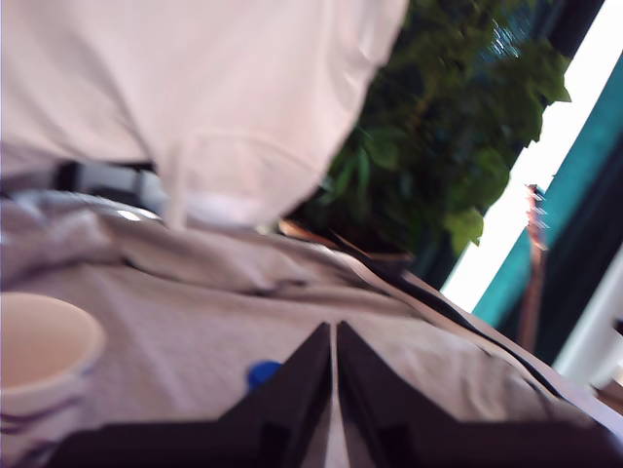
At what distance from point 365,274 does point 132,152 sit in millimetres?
302

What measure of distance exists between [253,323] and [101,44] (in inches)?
11.16

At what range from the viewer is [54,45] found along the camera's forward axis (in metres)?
0.356

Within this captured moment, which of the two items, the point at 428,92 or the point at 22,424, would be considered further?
the point at 428,92

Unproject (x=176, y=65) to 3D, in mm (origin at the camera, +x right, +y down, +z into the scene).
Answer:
(-124, -150, 399)

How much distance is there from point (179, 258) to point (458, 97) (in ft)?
1.258

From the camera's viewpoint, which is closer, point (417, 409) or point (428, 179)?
point (417, 409)

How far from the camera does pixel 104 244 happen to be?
44.6 cm

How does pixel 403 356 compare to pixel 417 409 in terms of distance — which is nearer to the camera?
pixel 417 409

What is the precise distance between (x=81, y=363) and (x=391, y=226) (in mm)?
423

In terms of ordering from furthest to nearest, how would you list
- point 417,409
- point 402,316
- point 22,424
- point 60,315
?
point 402,316 > point 60,315 > point 22,424 > point 417,409

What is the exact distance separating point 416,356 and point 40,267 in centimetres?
37.8

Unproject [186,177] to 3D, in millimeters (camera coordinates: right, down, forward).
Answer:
(-135, -58, 465)

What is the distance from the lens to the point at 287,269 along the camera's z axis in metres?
0.527

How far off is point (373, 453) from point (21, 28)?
15.98 inches

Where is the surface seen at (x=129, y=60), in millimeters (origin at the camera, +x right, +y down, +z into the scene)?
(-159, -148, 382)

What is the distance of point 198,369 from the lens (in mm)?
360

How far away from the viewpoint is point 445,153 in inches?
21.90

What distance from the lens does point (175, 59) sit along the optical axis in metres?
0.396

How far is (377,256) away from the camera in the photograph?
1.874 ft

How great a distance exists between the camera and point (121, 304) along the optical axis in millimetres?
400

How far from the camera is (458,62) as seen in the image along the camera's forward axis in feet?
1.766

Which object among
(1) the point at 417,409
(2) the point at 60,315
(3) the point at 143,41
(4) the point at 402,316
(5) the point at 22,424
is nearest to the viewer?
(1) the point at 417,409
